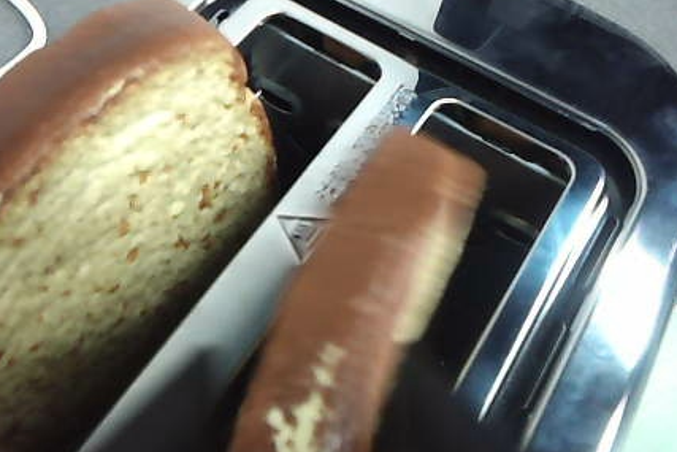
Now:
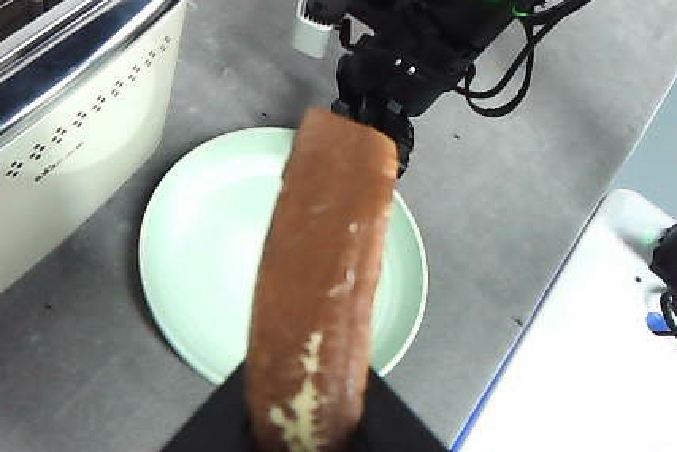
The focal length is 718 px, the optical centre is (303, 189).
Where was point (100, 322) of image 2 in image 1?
out of view
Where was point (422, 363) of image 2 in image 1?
out of view
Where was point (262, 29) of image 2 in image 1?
hidden
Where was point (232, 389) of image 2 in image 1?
on the gripper
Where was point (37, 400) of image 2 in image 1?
out of view
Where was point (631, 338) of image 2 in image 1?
out of view
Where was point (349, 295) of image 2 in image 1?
moved
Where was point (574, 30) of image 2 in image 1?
out of view
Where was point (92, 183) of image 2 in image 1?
out of view
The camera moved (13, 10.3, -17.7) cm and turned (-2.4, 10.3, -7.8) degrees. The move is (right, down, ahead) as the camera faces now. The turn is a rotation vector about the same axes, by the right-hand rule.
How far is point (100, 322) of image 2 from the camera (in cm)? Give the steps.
Same point in image 1: out of view, so can't triangulate
Depth by eye ≈ 45.9 cm
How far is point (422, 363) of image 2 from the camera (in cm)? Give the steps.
Same point in image 1: out of view, so can't triangulate
Depth by eye ≈ 50.6 cm
